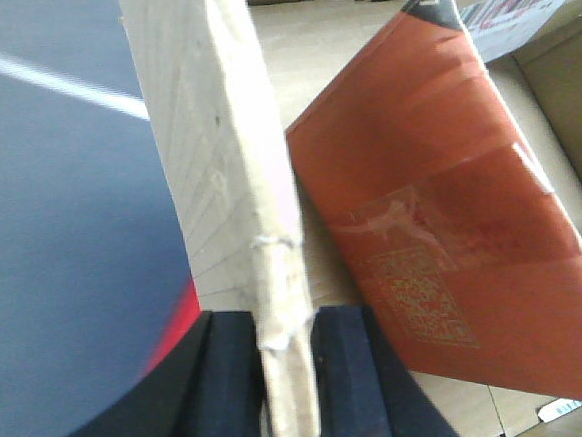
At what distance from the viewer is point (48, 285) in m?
0.509

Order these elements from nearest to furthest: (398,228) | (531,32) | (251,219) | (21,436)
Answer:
(251,219) → (398,228) → (531,32) → (21,436)

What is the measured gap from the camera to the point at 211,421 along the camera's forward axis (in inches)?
2.99

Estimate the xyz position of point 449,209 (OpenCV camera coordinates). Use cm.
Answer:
(5.9, -0.3, 18.6)

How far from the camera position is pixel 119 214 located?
57.7 cm

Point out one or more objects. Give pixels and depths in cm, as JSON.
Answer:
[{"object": "orange-red printed packet", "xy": [439, 200], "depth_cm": 18.8}]

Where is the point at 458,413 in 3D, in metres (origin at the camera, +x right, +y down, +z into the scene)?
(0.099, 0.116, 0.305)

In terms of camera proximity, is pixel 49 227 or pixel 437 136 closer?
pixel 437 136

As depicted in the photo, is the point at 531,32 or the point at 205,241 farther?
the point at 531,32

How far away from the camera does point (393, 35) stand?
0.163 m

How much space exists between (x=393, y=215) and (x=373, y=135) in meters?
0.041

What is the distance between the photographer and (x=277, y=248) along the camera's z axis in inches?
3.66

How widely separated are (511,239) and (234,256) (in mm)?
104

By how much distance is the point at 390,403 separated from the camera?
0.252 ft

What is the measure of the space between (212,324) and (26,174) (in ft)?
1.830

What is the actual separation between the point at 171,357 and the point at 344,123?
0.155m

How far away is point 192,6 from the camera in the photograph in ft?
0.330

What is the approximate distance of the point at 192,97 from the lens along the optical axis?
117 millimetres
